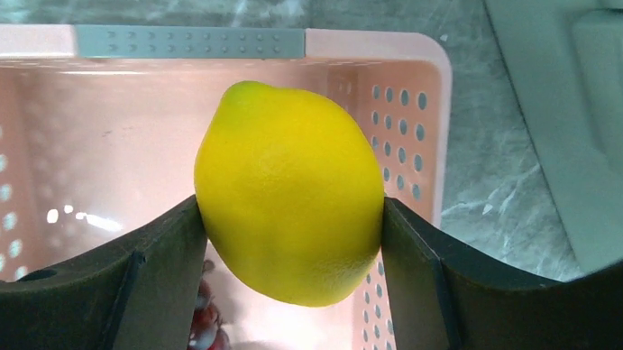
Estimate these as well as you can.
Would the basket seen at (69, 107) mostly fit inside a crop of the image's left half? yes
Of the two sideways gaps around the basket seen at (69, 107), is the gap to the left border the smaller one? yes
